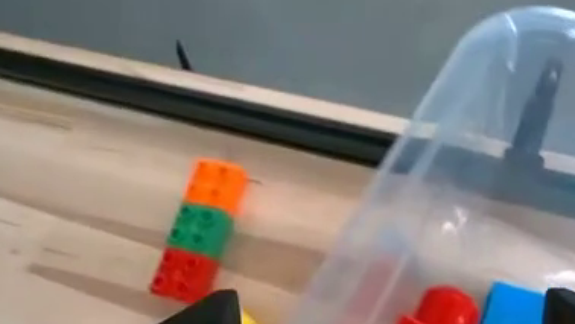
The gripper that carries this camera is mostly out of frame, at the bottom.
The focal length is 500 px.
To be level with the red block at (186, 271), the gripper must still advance 18.4 centimetres.
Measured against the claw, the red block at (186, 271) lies left.
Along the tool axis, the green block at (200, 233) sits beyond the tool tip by 20.0 centimetres.
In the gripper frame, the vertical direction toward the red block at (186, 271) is down.
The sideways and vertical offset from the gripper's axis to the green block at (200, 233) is 10.8 centimetres to the left and 6.2 centimetres down.
